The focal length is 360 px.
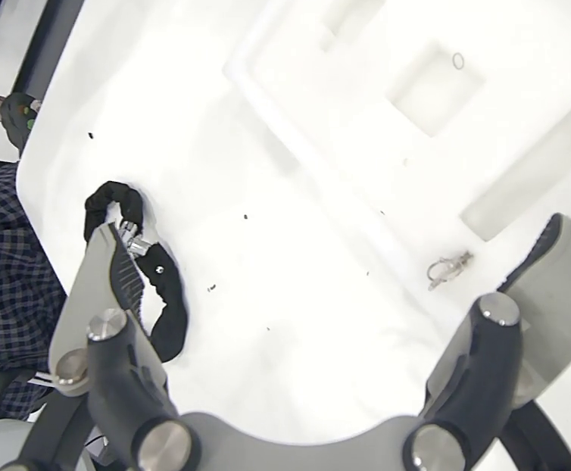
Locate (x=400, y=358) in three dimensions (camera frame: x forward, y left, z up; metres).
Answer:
(0.272, -0.085, -0.093)

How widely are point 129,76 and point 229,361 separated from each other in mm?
375

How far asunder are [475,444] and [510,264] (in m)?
0.171

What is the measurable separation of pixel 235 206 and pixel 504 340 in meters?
0.311

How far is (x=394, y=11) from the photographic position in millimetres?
240

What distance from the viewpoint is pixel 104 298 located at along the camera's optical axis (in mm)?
98

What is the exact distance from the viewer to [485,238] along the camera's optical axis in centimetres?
20.9

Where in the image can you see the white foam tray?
[523,45]

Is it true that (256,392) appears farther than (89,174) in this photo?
No

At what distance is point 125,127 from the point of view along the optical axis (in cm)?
47.1

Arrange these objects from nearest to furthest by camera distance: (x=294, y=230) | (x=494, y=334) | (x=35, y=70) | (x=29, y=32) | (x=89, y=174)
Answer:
(x=494, y=334), (x=294, y=230), (x=89, y=174), (x=35, y=70), (x=29, y=32)

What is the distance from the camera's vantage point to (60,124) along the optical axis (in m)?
0.570

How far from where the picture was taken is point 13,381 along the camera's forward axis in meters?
0.732

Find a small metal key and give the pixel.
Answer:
[448, 267]

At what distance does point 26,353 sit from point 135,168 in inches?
21.95

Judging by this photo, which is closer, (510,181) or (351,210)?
(510,181)

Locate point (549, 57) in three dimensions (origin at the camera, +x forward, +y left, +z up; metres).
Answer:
(0.187, -0.155, 0.104)

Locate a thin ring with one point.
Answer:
(458,62)

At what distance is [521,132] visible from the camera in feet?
0.648

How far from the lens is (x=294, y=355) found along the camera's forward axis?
0.326 metres
